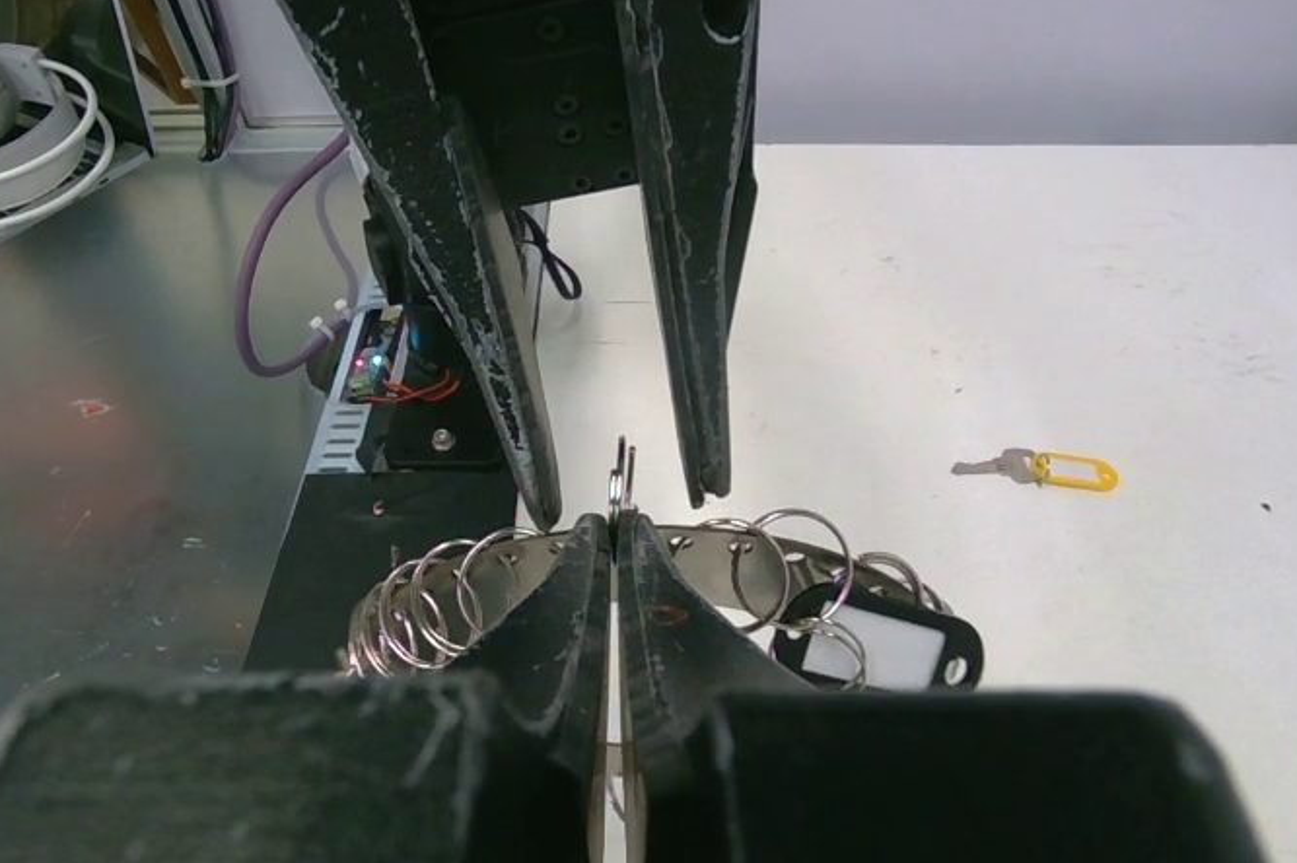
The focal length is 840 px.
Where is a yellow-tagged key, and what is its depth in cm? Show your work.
Position in the image: (1087, 475)
Edge pixels: (1032, 465), (1117, 478)
Span in the image = √((1117 - 1032)² + (478 - 465)²) = 86 px
Real span ≈ 4.9 cm
Distance from the camera = focal length × real span / span in the image = 840 × 4.9 / 86 = 47.9 cm
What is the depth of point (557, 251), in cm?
62.3
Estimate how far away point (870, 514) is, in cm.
46.8
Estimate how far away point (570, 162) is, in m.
0.180
